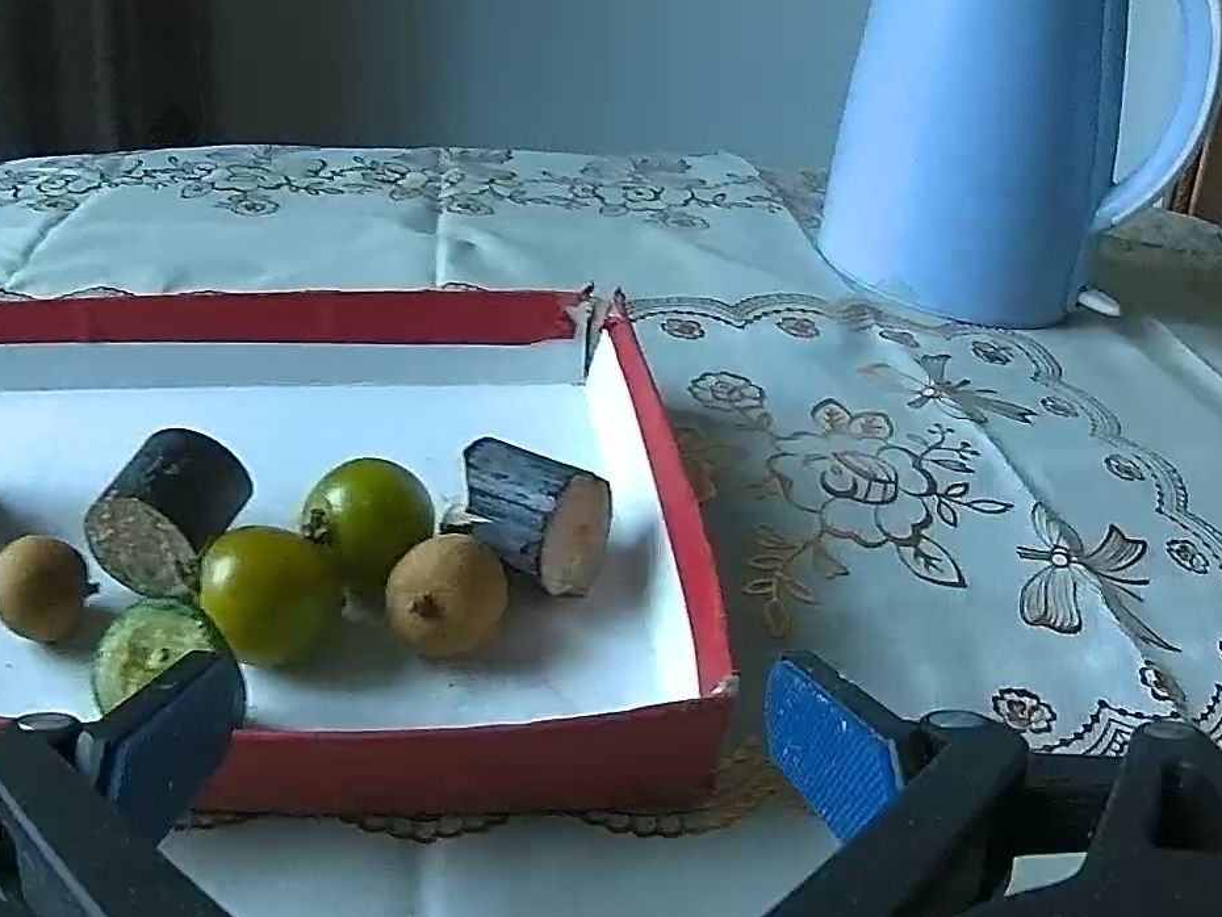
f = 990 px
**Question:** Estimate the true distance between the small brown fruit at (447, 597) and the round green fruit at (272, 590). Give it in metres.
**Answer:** The actual distance between the small brown fruit at (447, 597) and the round green fruit at (272, 590) is close to 0.040 metres.

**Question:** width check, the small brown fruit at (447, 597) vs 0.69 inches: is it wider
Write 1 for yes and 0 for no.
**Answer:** 1

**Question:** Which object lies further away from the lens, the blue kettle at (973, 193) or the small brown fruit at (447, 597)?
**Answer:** As for the blue kettle at (973, 193) and the small brown fruit at (447, 597), the farther away is the blue kettle.

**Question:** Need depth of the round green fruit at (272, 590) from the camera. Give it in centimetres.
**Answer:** The camera is separated from the round green fruit at (272, 590) by 21.8 centimetres.

